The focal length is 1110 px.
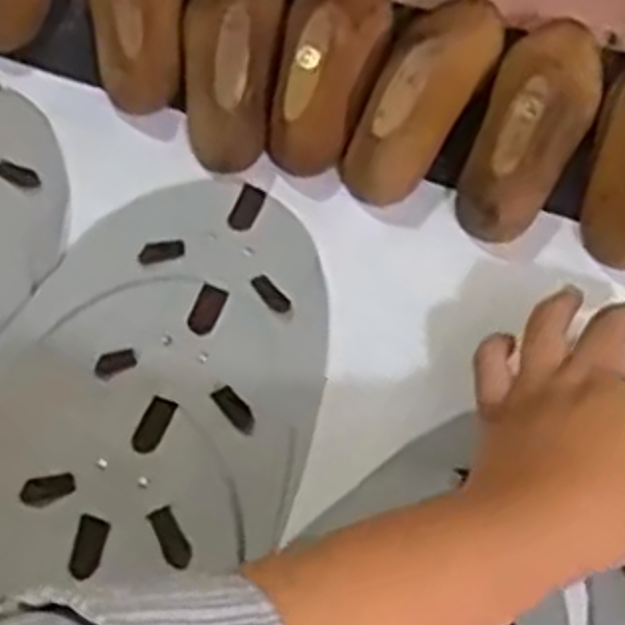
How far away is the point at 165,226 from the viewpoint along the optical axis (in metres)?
0.539

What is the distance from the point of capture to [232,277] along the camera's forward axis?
0.523 meters

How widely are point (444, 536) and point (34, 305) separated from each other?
0.764ft

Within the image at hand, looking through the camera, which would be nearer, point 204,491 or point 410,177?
point 204,491

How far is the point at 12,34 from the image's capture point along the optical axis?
0.587 meters

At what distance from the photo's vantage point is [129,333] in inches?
20.06

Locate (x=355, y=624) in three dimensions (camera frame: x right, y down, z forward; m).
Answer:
(0.013, 0.097, 0.349)

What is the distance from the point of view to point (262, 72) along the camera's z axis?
54.7 centimetres

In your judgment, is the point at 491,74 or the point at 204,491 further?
the point at 491,74

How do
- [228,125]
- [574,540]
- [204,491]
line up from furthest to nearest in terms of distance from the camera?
[228,125], [204,491], [574,540]

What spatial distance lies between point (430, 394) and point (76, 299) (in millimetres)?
169

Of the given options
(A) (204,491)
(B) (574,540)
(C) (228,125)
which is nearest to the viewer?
(B) (574,540)

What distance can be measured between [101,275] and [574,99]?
0.245 metres

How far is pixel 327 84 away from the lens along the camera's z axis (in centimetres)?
54.0

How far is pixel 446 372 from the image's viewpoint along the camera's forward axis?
1.651 feet

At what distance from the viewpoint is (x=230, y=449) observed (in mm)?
484

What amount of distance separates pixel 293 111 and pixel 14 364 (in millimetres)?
174

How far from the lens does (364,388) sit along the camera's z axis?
0.499 metres

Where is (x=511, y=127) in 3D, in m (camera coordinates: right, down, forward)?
(0.090, -0.084, 0.509)

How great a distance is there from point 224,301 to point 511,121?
0.155m

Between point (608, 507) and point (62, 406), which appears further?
point (62, 406)

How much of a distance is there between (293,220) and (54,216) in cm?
11.7

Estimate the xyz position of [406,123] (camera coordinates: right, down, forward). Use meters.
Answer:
(0.044, -0.089, 0.524)
